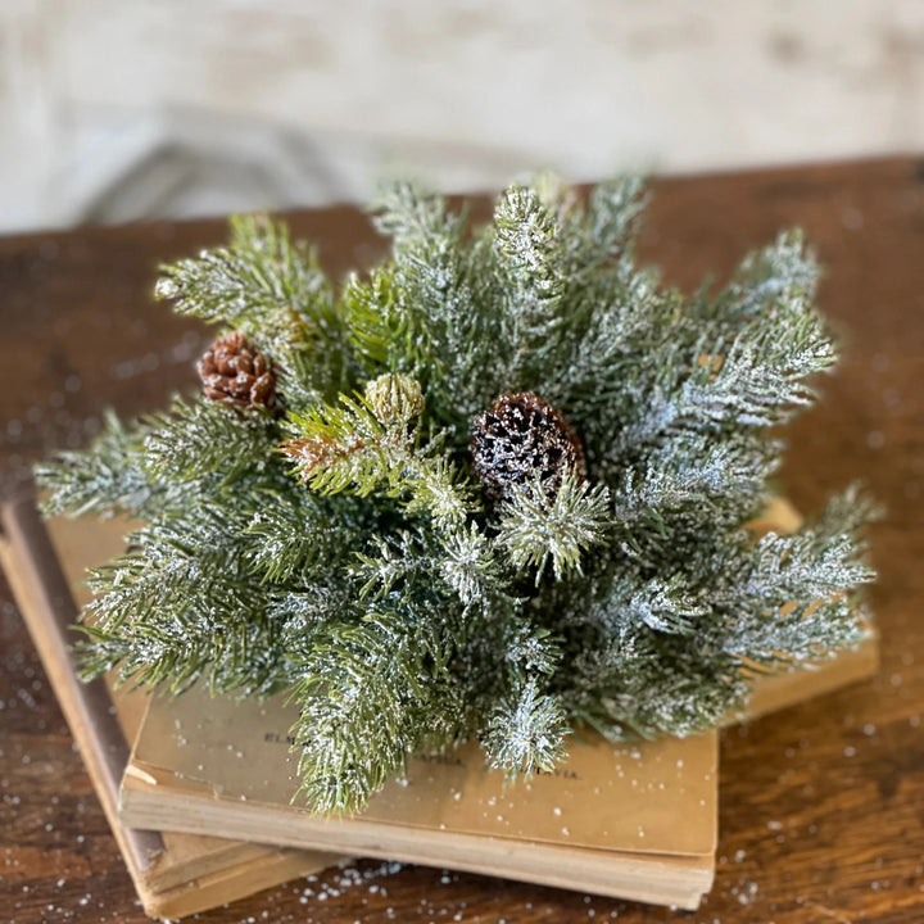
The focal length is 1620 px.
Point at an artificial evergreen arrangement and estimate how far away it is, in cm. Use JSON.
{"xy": [470, 487], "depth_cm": 50.1}
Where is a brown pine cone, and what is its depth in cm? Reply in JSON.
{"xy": [524, 447], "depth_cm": 49.2}
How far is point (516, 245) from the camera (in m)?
0.49
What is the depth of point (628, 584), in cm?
51.8
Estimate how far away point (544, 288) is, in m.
0.50
